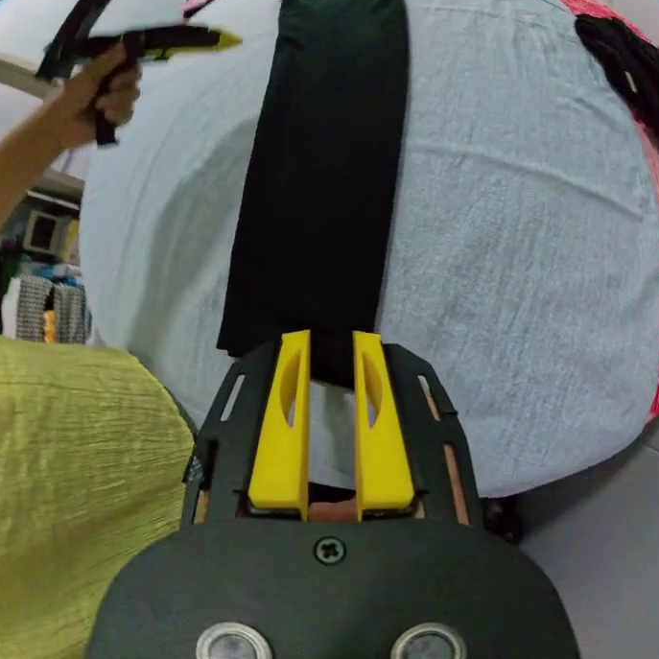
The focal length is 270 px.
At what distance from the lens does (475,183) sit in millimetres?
218

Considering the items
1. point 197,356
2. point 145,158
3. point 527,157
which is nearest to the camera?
point 527,157

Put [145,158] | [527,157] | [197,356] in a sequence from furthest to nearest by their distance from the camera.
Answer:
[145,158]
[197,356]
[527,157]

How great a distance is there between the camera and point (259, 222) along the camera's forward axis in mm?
287

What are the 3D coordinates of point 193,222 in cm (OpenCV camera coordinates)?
(-19.2, -15.4, 33.7)

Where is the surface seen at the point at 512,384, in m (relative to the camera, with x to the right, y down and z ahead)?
(0.162, 0.046, 0.200)

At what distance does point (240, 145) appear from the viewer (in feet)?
1.045

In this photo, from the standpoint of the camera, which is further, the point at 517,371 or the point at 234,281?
the point at 234,281

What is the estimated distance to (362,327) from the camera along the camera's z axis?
0.242 metres

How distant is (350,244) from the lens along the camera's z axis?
0.251 meters

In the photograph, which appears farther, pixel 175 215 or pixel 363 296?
pixel 175 215

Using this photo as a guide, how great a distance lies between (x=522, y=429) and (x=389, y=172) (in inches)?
10.90

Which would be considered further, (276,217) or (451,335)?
(276,217)

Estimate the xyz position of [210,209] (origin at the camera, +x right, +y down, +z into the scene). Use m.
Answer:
(-0.162, -0.164, 0.327)

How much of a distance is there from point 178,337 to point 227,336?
0.334 feet

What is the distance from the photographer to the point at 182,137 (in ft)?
1.224

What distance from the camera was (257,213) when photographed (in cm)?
28.9

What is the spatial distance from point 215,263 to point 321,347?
18.0 cm

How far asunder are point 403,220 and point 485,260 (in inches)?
3.38

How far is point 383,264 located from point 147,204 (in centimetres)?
43.7

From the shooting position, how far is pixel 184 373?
1.063 ft

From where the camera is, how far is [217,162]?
33.1 cm

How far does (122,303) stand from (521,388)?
1.913 ft
